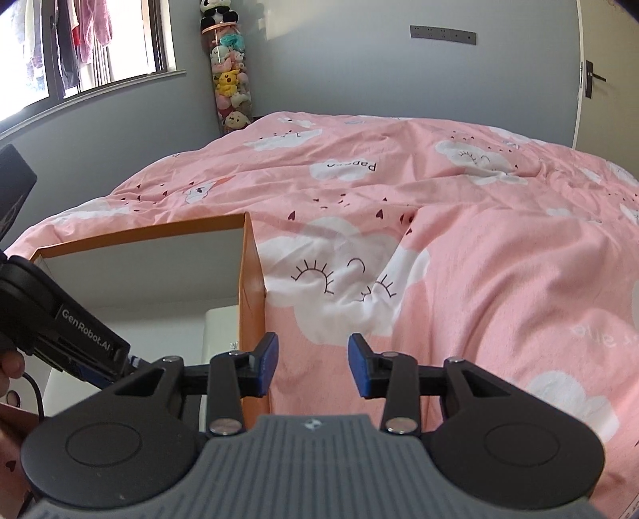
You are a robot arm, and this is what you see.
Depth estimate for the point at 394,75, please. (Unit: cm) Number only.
166.0
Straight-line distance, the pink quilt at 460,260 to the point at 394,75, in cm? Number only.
187.1
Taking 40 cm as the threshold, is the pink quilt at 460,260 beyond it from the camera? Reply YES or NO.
NO.
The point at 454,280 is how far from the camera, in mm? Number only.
258
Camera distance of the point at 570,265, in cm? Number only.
20.7
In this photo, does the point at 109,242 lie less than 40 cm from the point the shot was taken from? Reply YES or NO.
YES.
